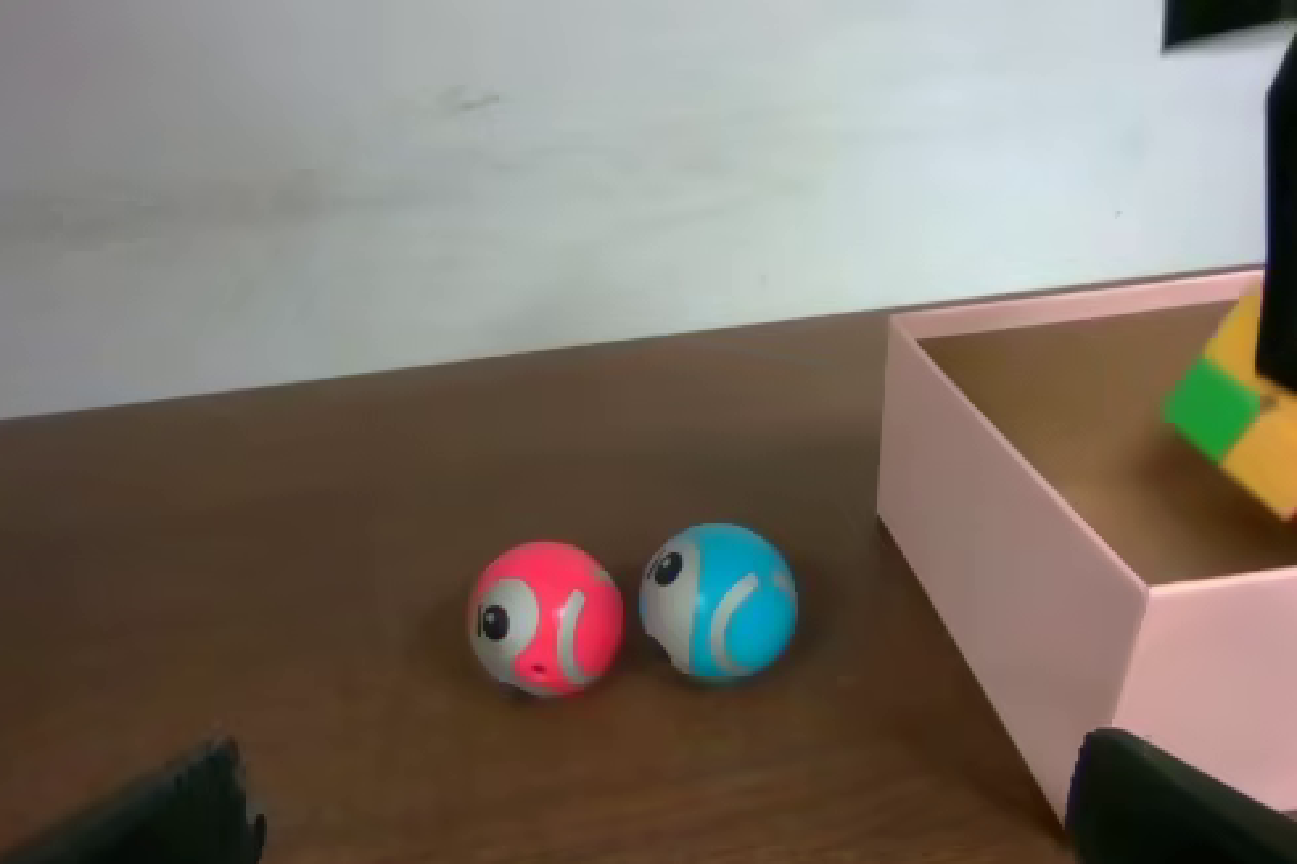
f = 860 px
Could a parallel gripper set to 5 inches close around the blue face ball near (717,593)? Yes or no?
yes

